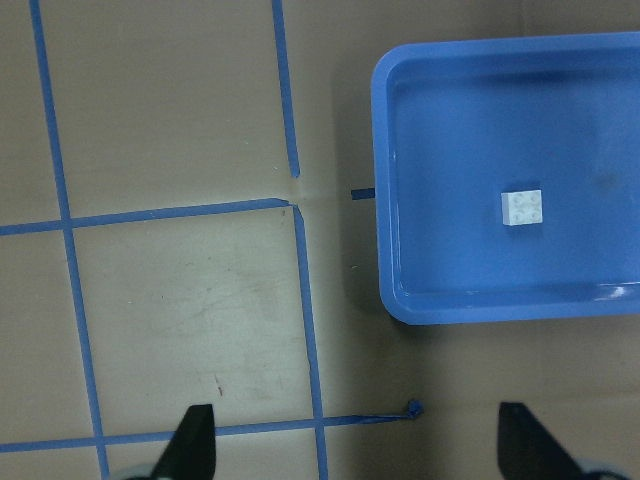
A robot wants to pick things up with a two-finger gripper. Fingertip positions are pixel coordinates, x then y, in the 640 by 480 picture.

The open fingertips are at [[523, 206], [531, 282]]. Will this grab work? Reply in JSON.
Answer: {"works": false, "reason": "finger_hits_object"}

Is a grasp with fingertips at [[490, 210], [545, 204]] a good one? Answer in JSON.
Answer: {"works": true}

